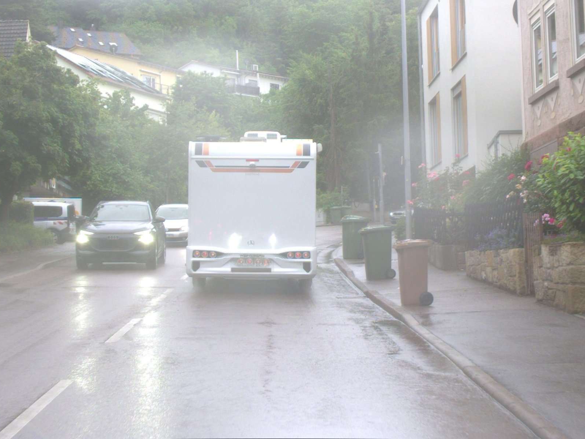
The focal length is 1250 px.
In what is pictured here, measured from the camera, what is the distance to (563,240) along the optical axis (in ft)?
61.1

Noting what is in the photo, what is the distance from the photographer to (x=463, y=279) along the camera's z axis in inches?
914

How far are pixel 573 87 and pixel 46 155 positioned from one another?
16.2 metres

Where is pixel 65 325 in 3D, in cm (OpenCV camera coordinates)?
(-295, 136, 1623)

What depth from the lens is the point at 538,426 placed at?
869cm

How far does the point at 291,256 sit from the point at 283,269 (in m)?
0.24

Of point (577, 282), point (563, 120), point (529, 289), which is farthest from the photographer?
point (563, 120)

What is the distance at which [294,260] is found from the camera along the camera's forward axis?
20.9 metres

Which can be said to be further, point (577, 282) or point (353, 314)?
point (353, 314)

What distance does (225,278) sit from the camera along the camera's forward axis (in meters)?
20.9

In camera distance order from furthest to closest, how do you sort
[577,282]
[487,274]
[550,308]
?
1. [487,274]
2. [550,308]
3. [577,282]

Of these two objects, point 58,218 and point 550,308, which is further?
point 58,218

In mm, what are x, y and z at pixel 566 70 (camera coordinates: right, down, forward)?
(5447, -2938, 24992)

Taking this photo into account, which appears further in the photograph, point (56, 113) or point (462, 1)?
point (462, 1)

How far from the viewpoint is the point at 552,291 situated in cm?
1672

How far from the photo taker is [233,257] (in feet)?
68.7

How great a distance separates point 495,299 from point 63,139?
18741 mm

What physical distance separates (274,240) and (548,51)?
853cm

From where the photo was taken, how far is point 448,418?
9.16 metres

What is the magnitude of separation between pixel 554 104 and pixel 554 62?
2.80ft

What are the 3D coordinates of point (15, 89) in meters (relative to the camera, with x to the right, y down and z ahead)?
(-7.91, -3.69, 35.67)

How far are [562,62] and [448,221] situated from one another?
424 centimetres

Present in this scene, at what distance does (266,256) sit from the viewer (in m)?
20.9
